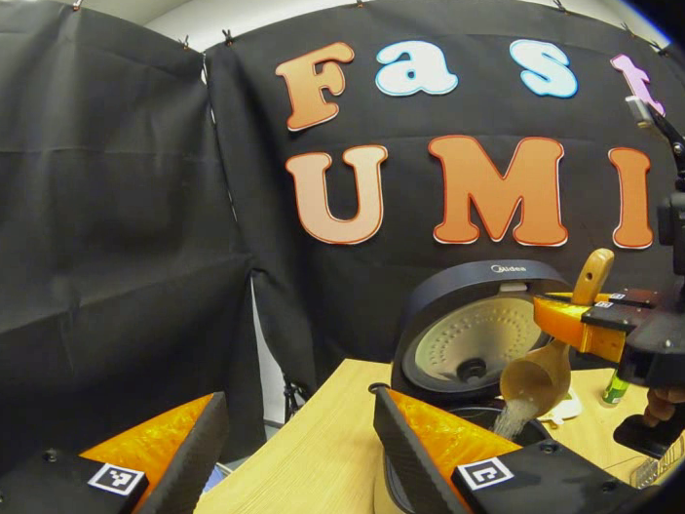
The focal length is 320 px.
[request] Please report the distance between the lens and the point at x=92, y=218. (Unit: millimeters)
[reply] 503 millimeters
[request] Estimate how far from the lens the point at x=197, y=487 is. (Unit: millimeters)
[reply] 74 millimeters
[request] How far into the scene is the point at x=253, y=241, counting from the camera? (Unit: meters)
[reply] 1.027 meters
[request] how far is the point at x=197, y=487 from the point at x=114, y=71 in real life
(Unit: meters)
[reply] 0.983 meters
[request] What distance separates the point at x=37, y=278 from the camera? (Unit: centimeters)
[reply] 36.6 centimeters
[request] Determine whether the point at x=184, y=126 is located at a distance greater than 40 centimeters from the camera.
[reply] yes
